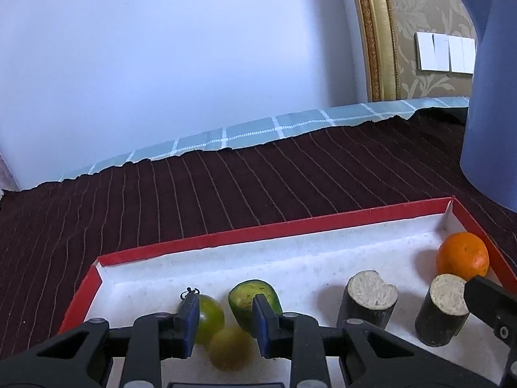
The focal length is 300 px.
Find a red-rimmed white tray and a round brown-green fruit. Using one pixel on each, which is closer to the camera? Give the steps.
Red-rimmed white tray: at (308, 258), depth ≈ 22.6 cm
Round brown-green fruit: at (212, 315), depth ≈ 18.2 cm
Comparison: 18.2 < 22.6
Closer to the camera: round brown-green fruit
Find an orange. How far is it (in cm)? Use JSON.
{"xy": [462, 255], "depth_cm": 15.1}
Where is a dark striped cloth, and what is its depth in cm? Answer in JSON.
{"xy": [21, 280], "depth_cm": 30.2}
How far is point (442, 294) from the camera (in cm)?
13.5
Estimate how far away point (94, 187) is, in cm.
44.1
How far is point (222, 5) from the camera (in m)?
0.542
